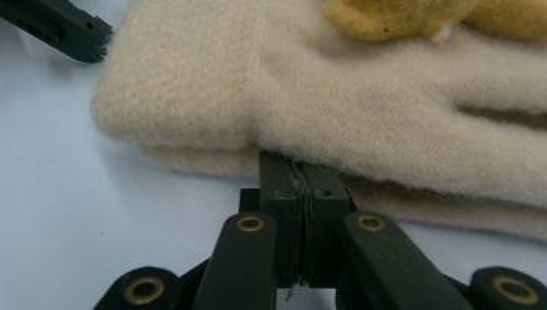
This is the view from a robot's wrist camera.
camera depth of the point at x=78, y=266:
4.2 in
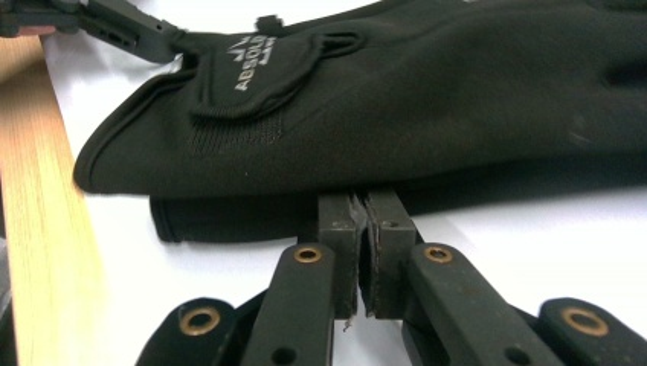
camera depth of the point at x=403, y=240:
3.0 in
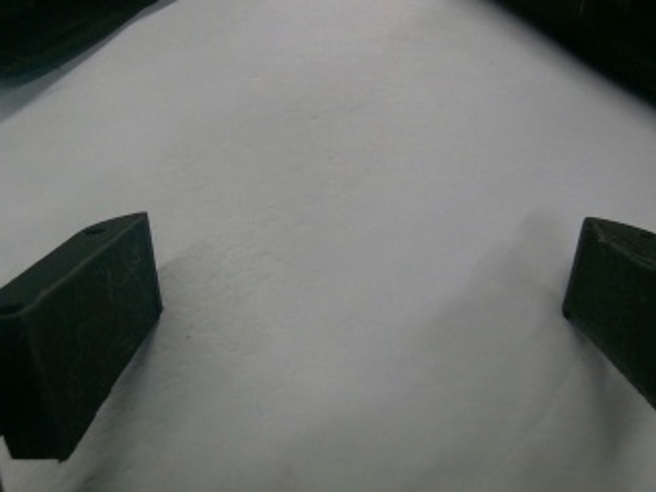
camera depth of the point at x=269, y=210:
4.3 in
